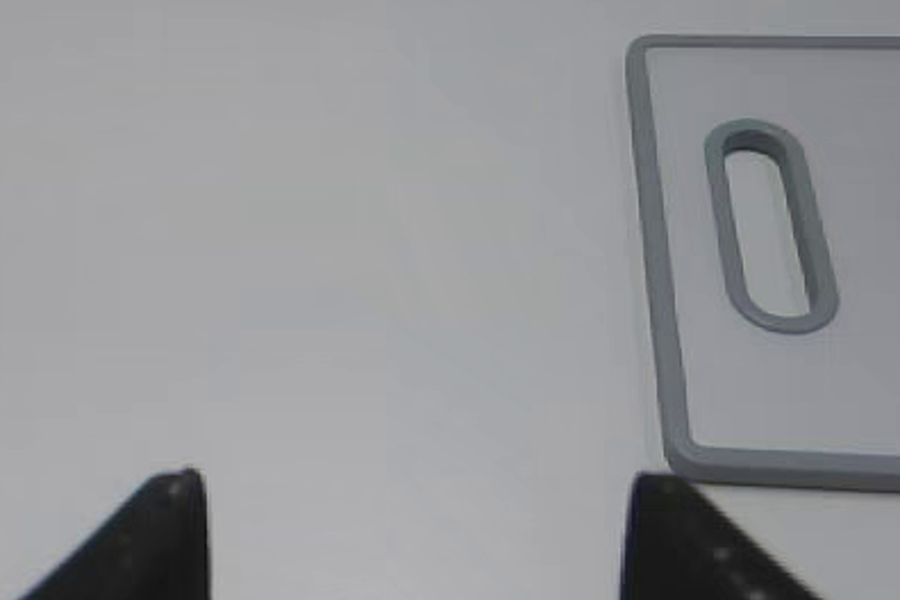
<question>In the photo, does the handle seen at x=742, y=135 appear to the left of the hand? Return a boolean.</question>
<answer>False</answer>
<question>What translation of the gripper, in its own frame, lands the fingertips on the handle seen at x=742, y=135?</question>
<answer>Right by 14.4 centimeters; down by 4.4 centimeters; forward by 36.3 centimeters</answer>
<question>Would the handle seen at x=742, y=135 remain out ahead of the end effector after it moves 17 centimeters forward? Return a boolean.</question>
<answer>True</answer>
